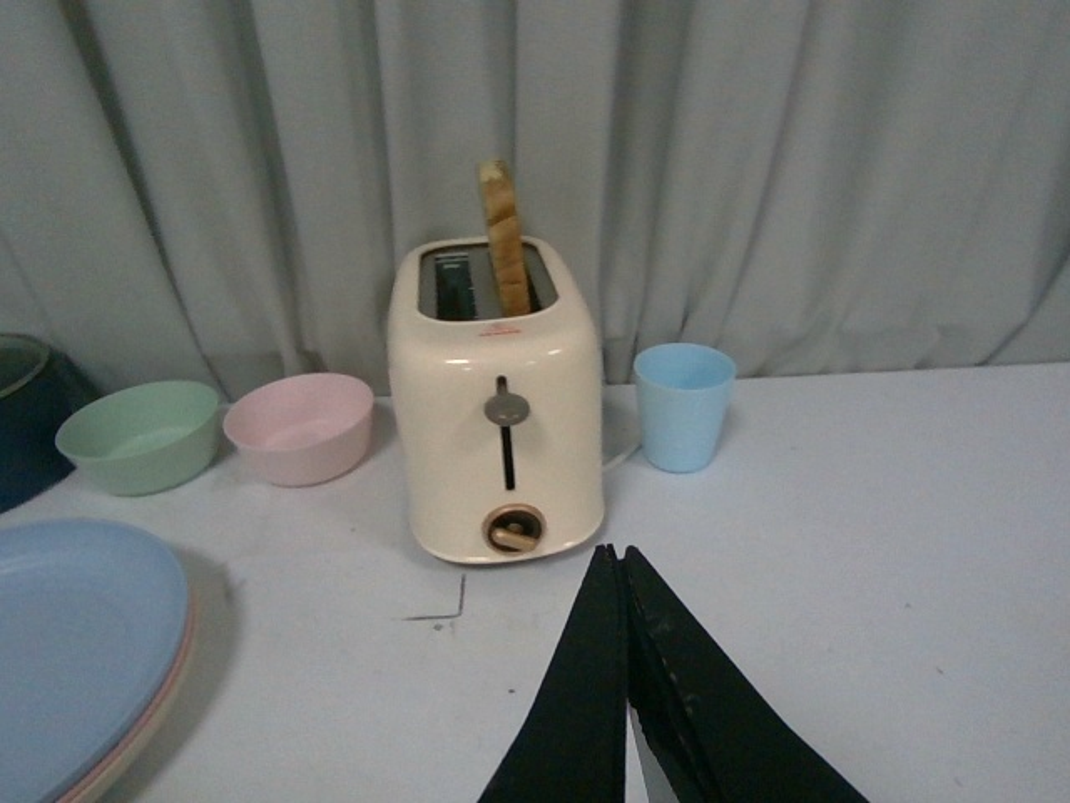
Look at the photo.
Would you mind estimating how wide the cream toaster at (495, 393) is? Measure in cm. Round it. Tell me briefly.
The physical width of the cream toaster at (495, 393) comes out to 12 cm.
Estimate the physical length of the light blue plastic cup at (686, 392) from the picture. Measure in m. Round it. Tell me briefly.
The physical length of the light blue plastic cup at (686, 392) comes to roughly 0.10 m.
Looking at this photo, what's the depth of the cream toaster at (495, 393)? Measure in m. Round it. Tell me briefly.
Relative to the camera, the cream toaster at (495, 393) sits at a depth of 0.37 m.
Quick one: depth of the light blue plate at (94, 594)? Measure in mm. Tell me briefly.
The light blue plate at (94, 594) has a depth from the camera of 426 mm.
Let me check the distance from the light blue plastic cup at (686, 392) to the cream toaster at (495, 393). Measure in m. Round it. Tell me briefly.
The light blue plastic cup at (686, 392) and the cream toaster at (495, 393) are 0.17 m apart.
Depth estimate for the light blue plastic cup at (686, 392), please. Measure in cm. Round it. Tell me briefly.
The light blue plastic cup at (686, 392) sits 48 cm from the camera.
